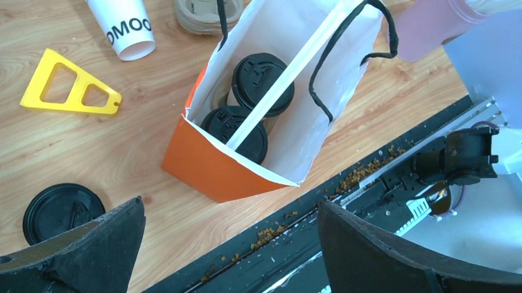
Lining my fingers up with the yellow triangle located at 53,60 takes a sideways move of 26.5 cm to the left.
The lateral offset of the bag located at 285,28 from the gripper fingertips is 6.6 cm to the right.
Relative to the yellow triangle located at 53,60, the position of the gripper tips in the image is lower.
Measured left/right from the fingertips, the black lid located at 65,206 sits 21.5 cm to the left.
